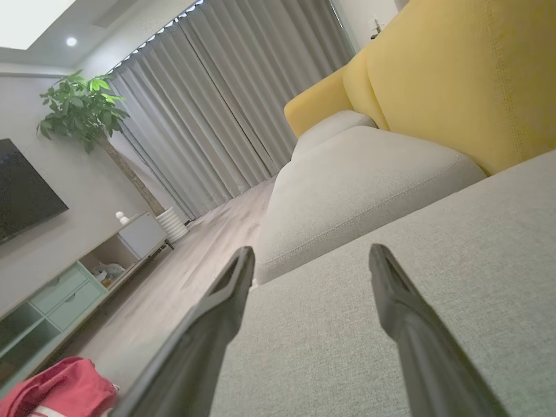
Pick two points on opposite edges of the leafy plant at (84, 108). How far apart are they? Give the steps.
Physical size ≈ 74.1 cm
Edge pixels: (43, 136), (108, 93)
Size in the image = √((108 - 43)² + (136 - 93)²) = 78 px
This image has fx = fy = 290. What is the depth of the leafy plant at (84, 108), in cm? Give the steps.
Depth = focal length × physical size / size in the image = 290 × 74.1 / 78 = 275.5 cm
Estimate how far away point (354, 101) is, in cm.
214.0
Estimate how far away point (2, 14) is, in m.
2.076
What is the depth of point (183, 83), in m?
3.337
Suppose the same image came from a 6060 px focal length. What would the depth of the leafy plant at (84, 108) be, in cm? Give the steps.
Depth = focal length × physical size / size in the image = 6060 × 74.1 / 78 = 5757.0 cm
